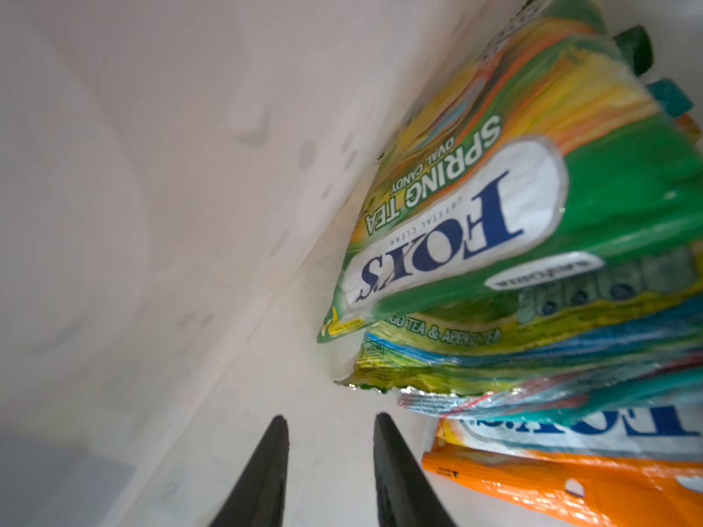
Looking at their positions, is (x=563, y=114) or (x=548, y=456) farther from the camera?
(x=548, y=456)

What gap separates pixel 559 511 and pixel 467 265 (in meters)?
0.10

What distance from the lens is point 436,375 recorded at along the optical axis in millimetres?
124

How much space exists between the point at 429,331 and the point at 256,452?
86mm

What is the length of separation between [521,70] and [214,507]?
0.600ft

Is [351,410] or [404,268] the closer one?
[404,268]

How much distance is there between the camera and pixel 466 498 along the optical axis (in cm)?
14.7

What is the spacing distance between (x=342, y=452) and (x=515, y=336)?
0.343 feet

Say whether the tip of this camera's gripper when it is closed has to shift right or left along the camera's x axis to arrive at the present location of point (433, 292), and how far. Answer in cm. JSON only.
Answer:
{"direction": "right", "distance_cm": 3.4}

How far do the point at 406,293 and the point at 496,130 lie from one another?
0.06 metres

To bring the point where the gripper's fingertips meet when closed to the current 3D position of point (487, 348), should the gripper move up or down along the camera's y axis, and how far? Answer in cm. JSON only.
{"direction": "up", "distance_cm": 2.1}

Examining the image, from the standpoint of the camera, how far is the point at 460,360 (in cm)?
11.9

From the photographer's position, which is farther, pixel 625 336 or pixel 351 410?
pixel 351 410

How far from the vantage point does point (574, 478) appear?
0.392 ft

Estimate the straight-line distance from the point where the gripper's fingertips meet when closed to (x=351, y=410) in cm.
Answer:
7.4

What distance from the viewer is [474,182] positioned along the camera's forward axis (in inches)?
3.82

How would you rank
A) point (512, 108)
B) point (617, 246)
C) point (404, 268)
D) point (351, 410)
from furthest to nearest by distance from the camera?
point (351, 410) > point (404, 268) > point (512, 108) > point (617, 246)

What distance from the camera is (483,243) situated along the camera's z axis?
0.287 feet

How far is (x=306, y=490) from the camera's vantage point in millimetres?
137

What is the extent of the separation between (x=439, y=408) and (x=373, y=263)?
0.08 meters

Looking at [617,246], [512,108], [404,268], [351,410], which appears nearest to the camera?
[617,246]

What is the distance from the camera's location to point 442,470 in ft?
0.51

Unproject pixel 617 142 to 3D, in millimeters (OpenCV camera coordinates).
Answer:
(57, -24, 67)

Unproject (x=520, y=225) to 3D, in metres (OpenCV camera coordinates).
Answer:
(0.043, -0.009, 0.079)

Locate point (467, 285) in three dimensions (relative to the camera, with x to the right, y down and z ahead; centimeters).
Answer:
(3.3, 0.6, 8.8)

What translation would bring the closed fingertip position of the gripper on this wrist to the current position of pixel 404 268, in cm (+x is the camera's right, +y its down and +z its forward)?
(2.8, -4.8, 2.1)

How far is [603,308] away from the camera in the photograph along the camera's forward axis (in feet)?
0.27
